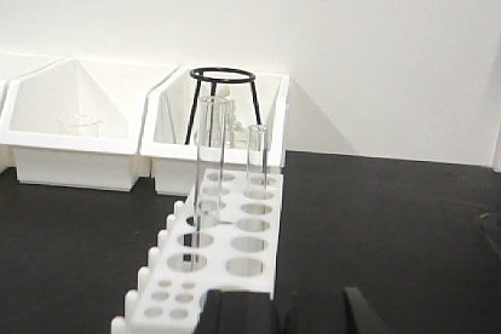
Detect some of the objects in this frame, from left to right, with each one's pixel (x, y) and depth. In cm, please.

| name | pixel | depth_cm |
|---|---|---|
| clear glass beaker | [81, 125] | 85.5 |
| white plastic bin | [170, 103] | 73.5 |
| black metal ring stand | [240, 76] | 76.3 |

